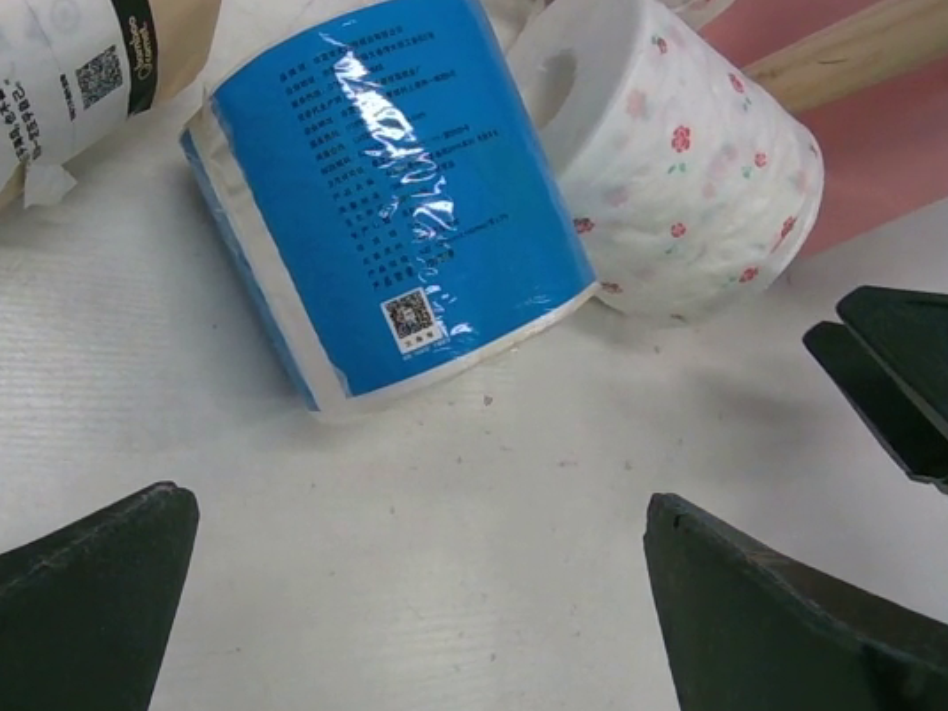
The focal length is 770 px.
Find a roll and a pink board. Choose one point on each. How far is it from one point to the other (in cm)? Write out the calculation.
Roll: pixel (365, 155), depth ~ 21.1 cm
Pink board: pixel (902, 133), depth ~ 52.6 cm
Gap across the image ~ 36.2 cm
Depth gap = 52.6 - 21.1 = 31.5 cm
Distance = sqrt(gap across the image**2 + depth gap**2) = sqrt(36.2**2 + 31.5**2) = 48.0 cm
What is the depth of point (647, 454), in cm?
40.8
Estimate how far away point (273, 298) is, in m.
0.23
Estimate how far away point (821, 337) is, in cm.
35.8
